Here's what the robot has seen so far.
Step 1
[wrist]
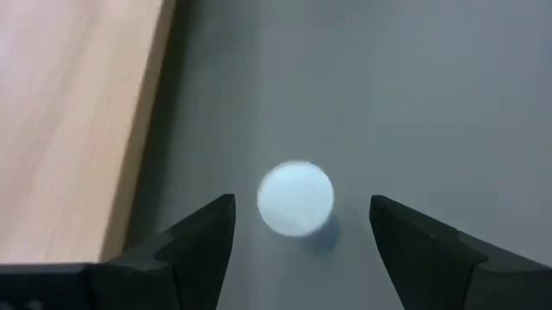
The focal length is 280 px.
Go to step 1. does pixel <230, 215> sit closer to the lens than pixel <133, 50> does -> Yes.
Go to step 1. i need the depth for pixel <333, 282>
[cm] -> I'd say 14 cm.
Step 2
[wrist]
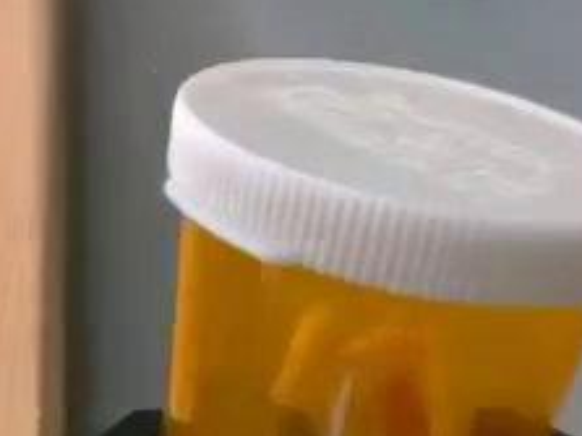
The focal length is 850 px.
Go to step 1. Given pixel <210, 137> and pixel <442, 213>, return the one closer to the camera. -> pixel <442, 213>
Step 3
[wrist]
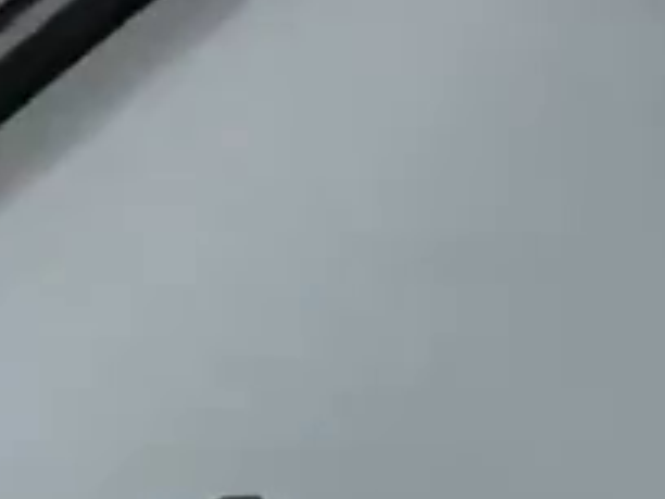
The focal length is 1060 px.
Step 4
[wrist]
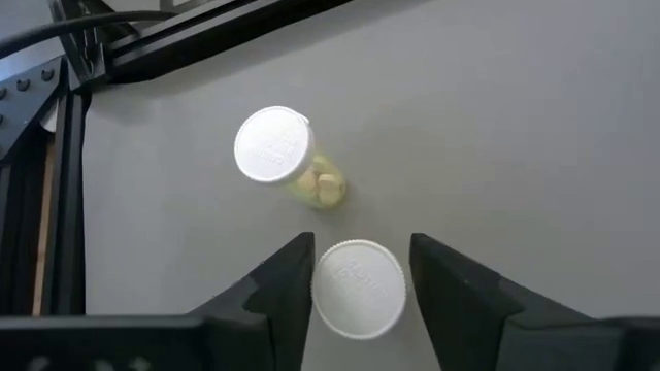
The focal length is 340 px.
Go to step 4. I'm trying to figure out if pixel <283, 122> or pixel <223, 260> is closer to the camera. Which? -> That would be pixel <283, 122>.
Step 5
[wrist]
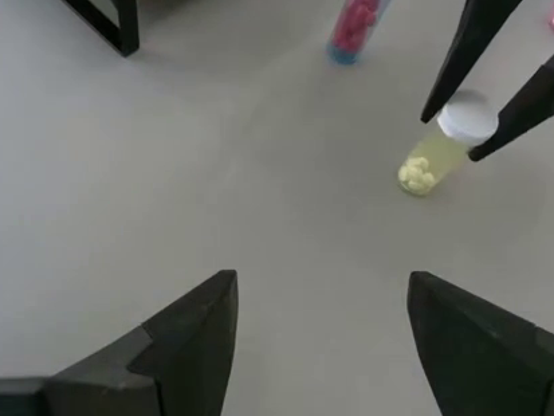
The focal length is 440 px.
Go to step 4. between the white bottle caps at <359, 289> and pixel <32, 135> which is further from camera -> That's pixel <32, 135>.
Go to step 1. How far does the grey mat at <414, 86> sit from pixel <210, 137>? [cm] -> Around 13 cm, point to point.
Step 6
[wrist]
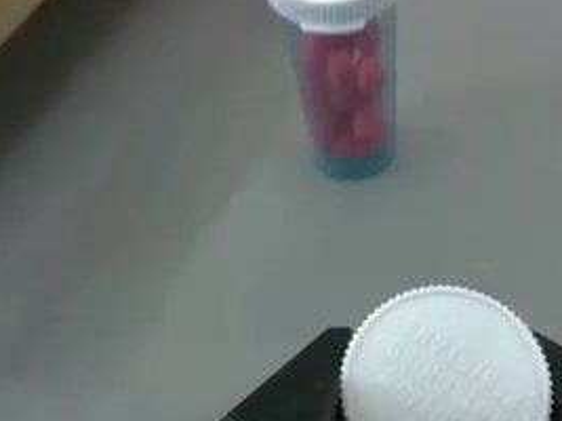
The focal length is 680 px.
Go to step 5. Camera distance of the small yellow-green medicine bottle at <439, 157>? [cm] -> Depth: 21 cm.
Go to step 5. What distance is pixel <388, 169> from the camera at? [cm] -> 25 cm, roughly.
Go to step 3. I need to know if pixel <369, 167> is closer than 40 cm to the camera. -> Yes.
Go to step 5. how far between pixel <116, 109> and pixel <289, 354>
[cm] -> My estimate is 15 cm.
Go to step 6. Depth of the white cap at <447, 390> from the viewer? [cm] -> It's 9 cm away.
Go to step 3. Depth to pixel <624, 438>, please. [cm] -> I'd estimate 21 cm.
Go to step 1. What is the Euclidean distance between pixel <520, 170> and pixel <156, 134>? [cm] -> It comes to 22 cm.
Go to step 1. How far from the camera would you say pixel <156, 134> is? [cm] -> Roughly 20 cm from the viewpoint.
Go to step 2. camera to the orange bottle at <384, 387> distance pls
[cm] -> Maybe 7 cm.
